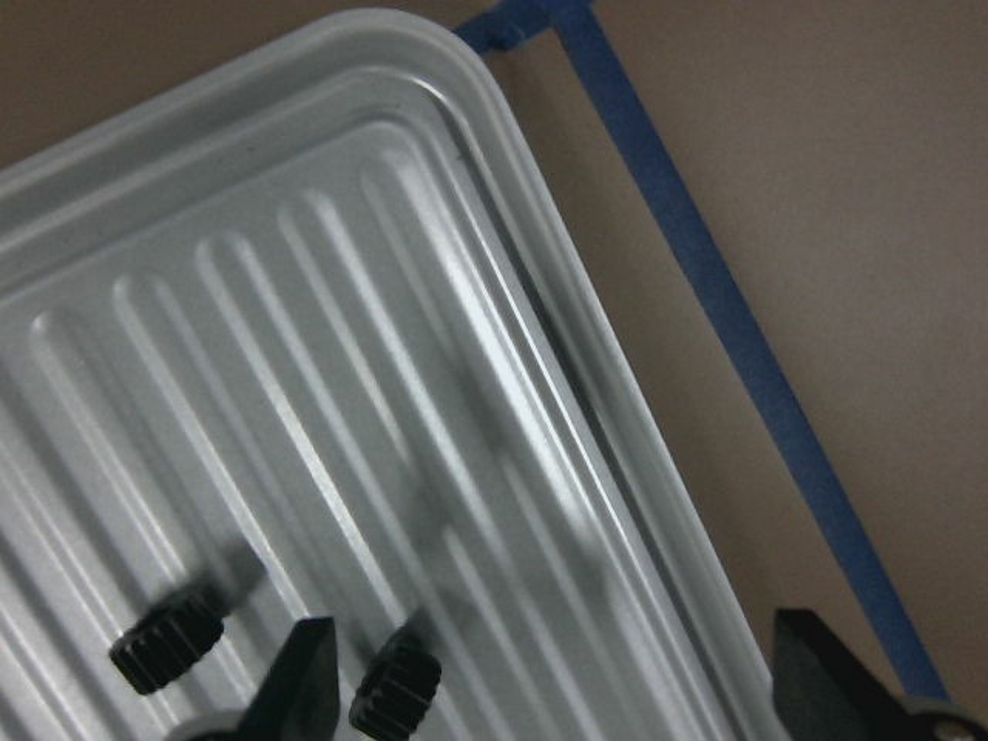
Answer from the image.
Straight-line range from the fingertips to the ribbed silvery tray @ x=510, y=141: 4.3 inches.
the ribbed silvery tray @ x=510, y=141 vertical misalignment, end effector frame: Up 4.3 inches.
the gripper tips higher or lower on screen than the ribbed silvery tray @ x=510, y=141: Lower.
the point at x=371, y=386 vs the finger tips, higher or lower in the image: Higher.
